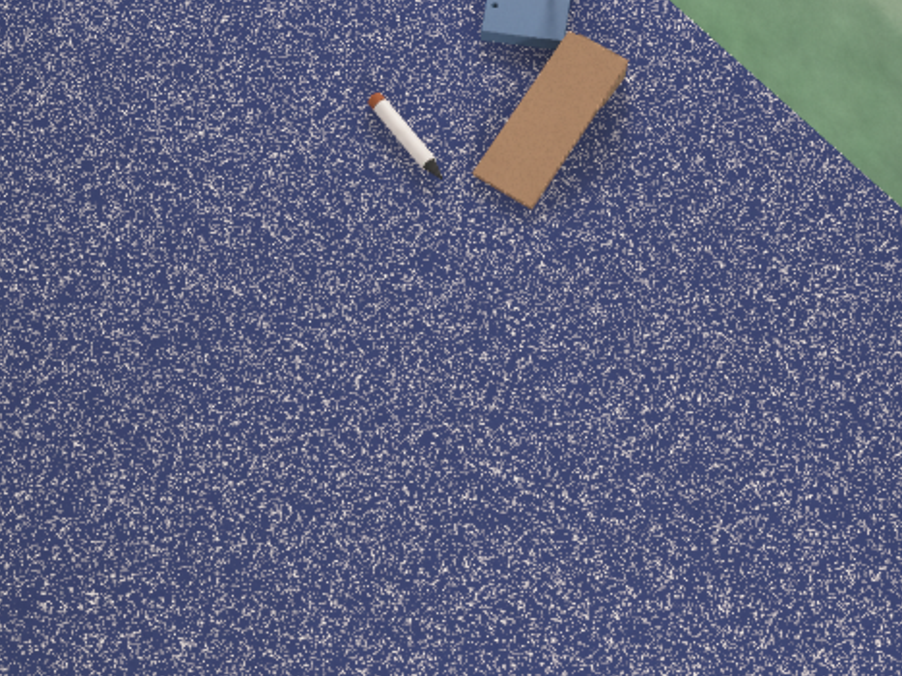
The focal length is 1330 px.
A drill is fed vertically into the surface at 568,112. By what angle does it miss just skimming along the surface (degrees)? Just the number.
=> 78
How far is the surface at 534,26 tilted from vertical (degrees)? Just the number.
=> 89
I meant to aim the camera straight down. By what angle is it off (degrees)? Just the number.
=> 23
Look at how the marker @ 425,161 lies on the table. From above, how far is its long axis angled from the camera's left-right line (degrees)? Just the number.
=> 54
